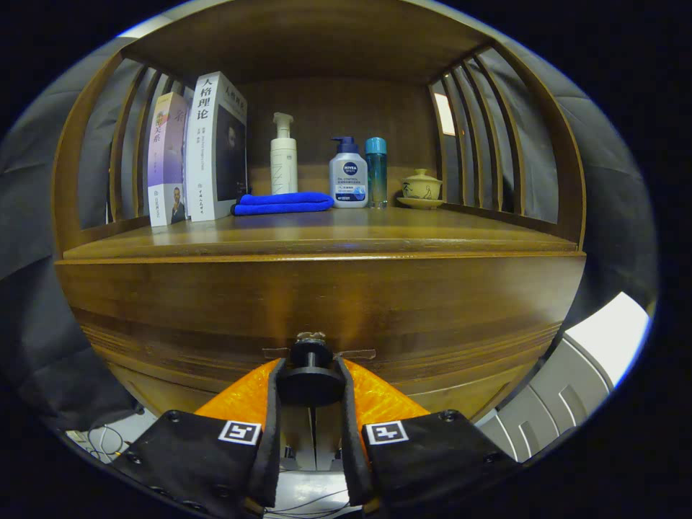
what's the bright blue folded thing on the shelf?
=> a folded blue cloth
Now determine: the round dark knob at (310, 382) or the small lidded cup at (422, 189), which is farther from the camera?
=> The small lidded cup
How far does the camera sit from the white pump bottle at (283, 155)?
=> 32.8 cm
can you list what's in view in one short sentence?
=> there are two books, a folded blue cloth, a white pump bottle, a nivea bottle, a teal bottle and a beige lidded cup on a wooden cabinet with a dark knob.
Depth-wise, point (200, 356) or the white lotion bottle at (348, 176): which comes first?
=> Point (200, 356)
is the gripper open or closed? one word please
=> closed
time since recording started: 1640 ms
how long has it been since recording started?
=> 1640 ms
